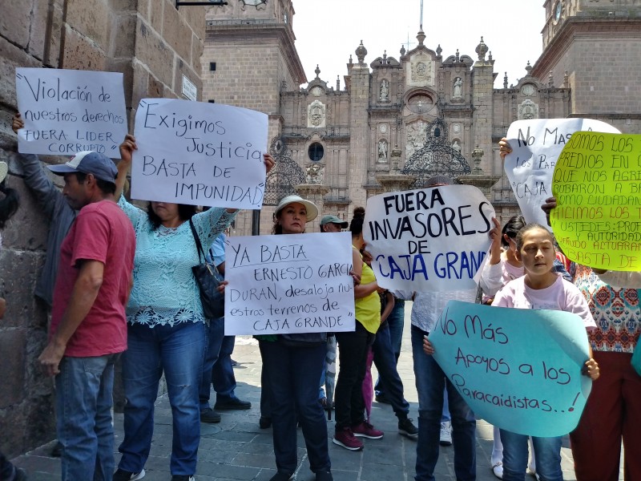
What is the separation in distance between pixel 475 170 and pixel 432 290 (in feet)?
62.8

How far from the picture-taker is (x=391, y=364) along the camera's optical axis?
455 centimetres

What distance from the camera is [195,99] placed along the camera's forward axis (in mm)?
5883

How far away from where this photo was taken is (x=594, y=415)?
274 centimetres

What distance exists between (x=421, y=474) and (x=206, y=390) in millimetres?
2387

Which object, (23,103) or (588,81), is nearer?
(23,103)

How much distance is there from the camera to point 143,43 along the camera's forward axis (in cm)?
470

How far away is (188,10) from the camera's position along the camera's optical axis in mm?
5605

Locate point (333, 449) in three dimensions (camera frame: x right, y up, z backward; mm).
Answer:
(103, -1621, -3938)

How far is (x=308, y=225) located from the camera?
83.4 ft

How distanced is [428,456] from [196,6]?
17.5 feet

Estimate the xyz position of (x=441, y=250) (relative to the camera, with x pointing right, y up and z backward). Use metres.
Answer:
(0.72, -0.06, -3.01)

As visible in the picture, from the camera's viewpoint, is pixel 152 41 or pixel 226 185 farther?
pixel 152 41

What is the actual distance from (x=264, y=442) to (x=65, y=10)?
3741 mm

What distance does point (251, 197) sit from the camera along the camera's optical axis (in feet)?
10.2

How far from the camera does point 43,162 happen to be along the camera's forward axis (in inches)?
149

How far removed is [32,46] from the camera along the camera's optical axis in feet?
11.9

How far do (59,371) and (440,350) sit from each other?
194 centimetres

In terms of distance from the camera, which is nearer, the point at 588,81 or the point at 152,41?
the point at 152,41

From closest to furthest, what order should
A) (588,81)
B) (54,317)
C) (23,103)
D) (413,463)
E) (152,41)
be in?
(54,317)
(23,103)
(413,463)
(152,41)
(588,81)

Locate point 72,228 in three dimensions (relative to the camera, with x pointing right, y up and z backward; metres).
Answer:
(-1.24, 0.06, -2.54)

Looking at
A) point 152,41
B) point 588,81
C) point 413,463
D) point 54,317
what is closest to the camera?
point 54,317

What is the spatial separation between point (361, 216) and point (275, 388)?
7.28 ft
